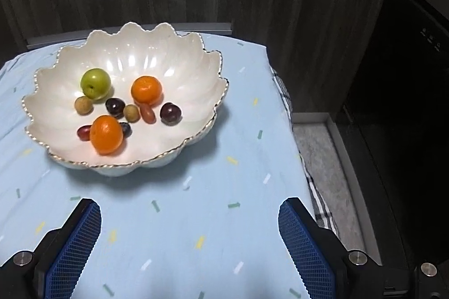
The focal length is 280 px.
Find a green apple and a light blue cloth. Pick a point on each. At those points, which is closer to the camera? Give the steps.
Green apple: pixel (94, 82), depth ≈ 39.0 cm
Light blue cloth: pixel (189, 296), depth ≈ 24.1 cm
Comparison: 24.1 < 39.0
Closer: light blue cloth
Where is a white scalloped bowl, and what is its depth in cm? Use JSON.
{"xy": [186, 70], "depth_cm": 42.9}
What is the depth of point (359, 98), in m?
0.727
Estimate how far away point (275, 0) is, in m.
0.614
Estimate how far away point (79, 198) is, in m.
0.318
